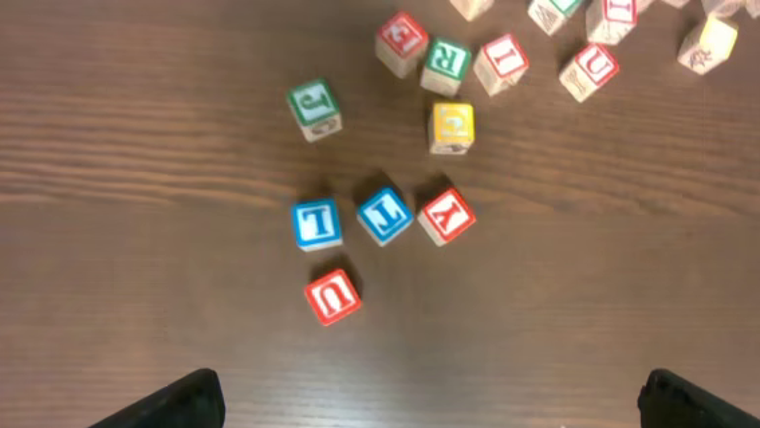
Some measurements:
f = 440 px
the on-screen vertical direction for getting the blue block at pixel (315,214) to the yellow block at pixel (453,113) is up
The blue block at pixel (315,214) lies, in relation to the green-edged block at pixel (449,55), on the left side of it in the image.
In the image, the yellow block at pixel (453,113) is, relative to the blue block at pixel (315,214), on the right.
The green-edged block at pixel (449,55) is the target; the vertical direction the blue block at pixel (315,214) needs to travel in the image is up.
